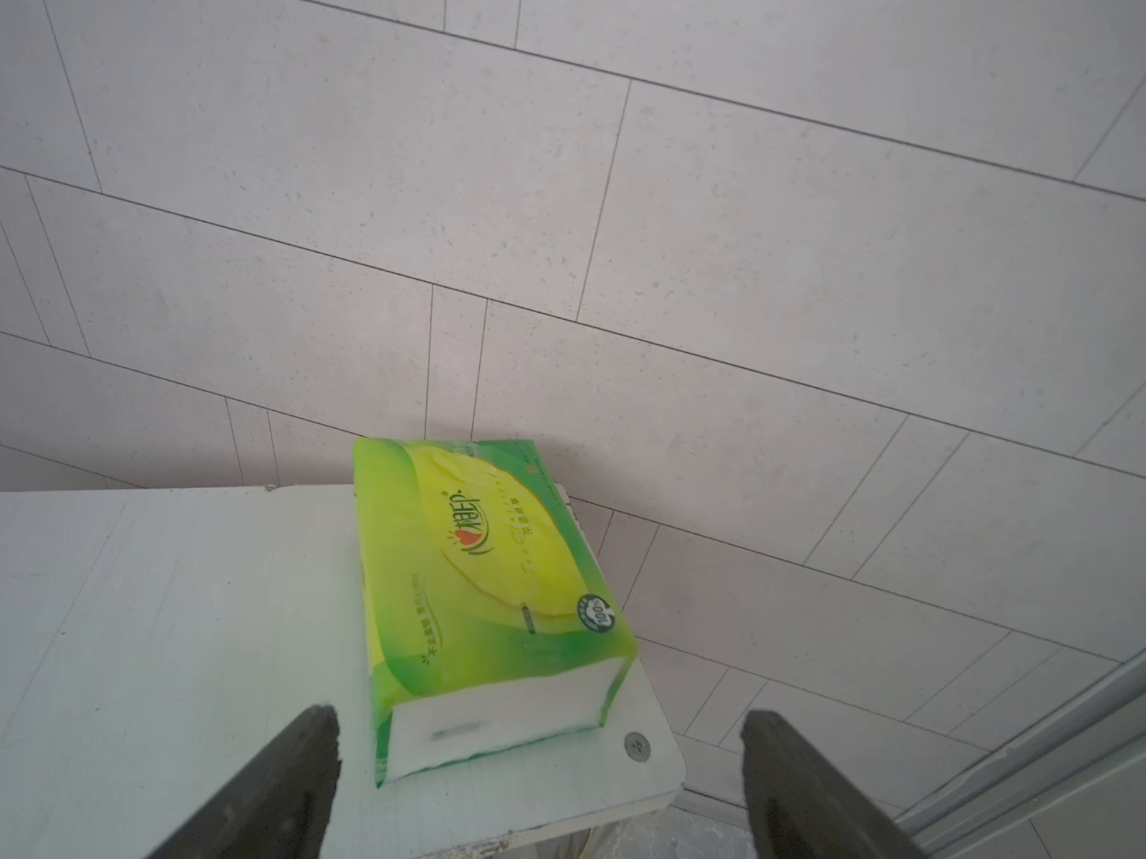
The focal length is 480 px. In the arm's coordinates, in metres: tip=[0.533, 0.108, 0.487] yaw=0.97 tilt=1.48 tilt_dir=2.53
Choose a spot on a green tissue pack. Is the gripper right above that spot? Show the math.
Green tissue pack: at (488, 595)
Spot straight below the gripper: below the image
Offset right in the image ≈ -0.012 m
Offset up in the image ≈ 0.076 m
Image right, in the arm's axes = (cos(yaw), sin(yaw)) = (cos(0.97), sin(0.97)) = (0.565, 0.825)
Image up, in the arm's axes = (-sin(yaw), cos(yaw)) = (-0.825, 0.565)
Move = offset right × image right + offset up × image up = -0.012 × (0.565, 0.825) + 0.076 × (-0.825, 0.565) = (-0.069, 0.033) m
New position = tip + move = (0.533, 0.108) + (-0.069, 0.033) = (0.464, 0.141) m
Distance to move = √((-0.069)² + 0.033²) = 0.076 m
Lined up (within 0.02 m)? 0.076 ≥ 0.02, so no
